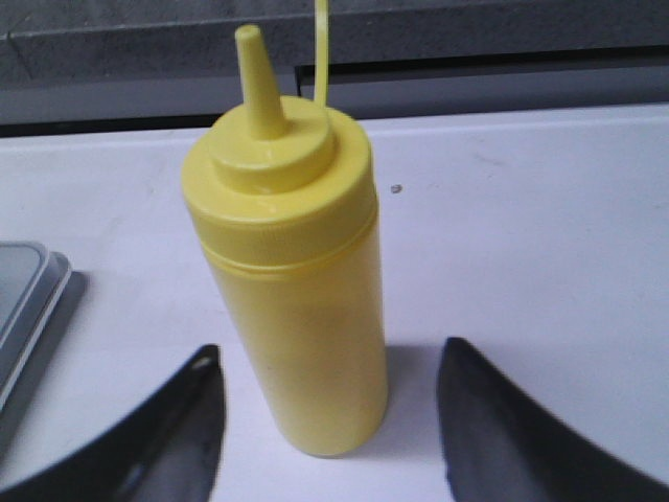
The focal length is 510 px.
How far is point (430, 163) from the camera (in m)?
0.407
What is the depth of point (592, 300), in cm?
30.4
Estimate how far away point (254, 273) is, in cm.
15.9
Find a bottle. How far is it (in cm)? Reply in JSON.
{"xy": [277, 180], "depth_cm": 14.7}
